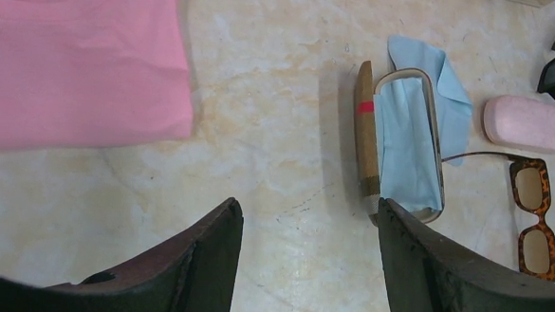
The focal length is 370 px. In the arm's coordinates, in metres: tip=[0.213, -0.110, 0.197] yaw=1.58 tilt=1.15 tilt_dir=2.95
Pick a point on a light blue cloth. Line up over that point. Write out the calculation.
Light blue cloth: at (405, 150)
Going straight down, the gripper lands at: (226, 231)
Error right in the picture ~ 0.171 m
Error up in the picture ~ 0.082 m
Picture right, in the arm's axes = (cos(yaw), sin(yaw)) = (cos(1.58), sin(1.58)) = (-0.009, 1.000)
Picture up, in the arm's axes = (-sin(yaw), cos(yaw)) = (-1.000, -0.009)
Move = error right * picture right + error up * picture up = 0.171 * (-0.009, 1.000) + 0.082 * (-1.000, -0.009) = (-0.084, 0.170) m
New position = tip + move = (0.213, -0.110) + (-0.084, 0.170) = (0.129, 0.060) m
Distance to move = sqrt((-0.084)**2 + 0.170**2) = 0.190 m
Already lined up (within 0.02 m)? 0.190 >= 0.02, so no
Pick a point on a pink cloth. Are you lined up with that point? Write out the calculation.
Pink cloth: at (96, 74)
Going straight down, the gripper lands at: (226, 231)
Error right in the picture ~ -0.108 m
Error up in the picture ~ 0.112 m
Picture right, in the arm's axes = (cos(yaw), sin(yaw)) = (cos(1.58), sin(1.58)) = (-0.009, 1.000)
Picture up, in the arm's axes = (-sin(yaw), cos(yaw)) = (-1.000, -0.009)
Move = error right * picture right + error up * picture up = -0.108 * (-0.009, 1.000) + 0.112 * (-1.000, -0.009) = (-0.111, -0.109) m
New position = tip + move = (0.213, -0.110) + (-0.111, -0.109) = (0.102, -0.219) m
Distance to move = sqrt((-0.111)**2 + (-0.109)**2) = 0.156 m
Lined up (within 0.02 m)? 0.156 >= 0.02, so no
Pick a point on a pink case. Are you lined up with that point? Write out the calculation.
Pink case: at (522, 122)
Going straight down, the gripper lands at: (226, 231)
Error right in the picture ~ 0.342 m
Error up in the picture ~ 0.133 m
Picture right, in the arm's axes = (cos(yaw), sin(yaw)) = (cos(1.58), sin(1.58)) = (-0.009, 1.000)
Picture up, in the arm's axes = (-sin(yaw), cos(yaw)) = (-1.000, -0.009)
Move = error right * picture right + error up * picture up = 0.342 * (-0.009, 1.000) + 0.133 * (-1.000, -0.009) = (-0.136, 0.341) m
New position = tip + move = (0.213, -0.110) + (-0.136, 0.341) = (0.077, 0.231) m
Distance to move = sqrt((-0.136)**2 + 0.341**2) = 0.367 m
Lined up (within 0.02 m)? 0.367 >= 0.02, so no
